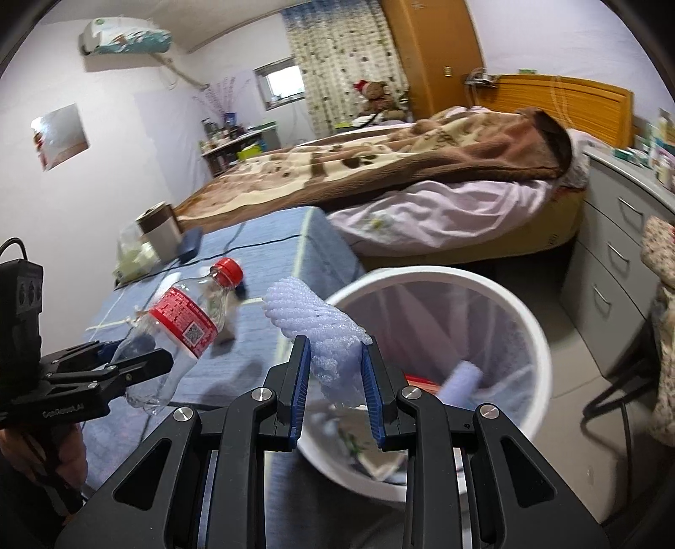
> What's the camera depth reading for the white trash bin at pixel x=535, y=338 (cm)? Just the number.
17.3
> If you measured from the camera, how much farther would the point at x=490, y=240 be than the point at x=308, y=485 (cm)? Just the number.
41.2
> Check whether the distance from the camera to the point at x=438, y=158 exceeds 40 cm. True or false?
True.
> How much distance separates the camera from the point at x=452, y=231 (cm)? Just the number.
56.7
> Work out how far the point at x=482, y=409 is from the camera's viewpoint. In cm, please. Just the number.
6.4
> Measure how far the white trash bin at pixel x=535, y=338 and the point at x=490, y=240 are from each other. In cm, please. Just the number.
50.6
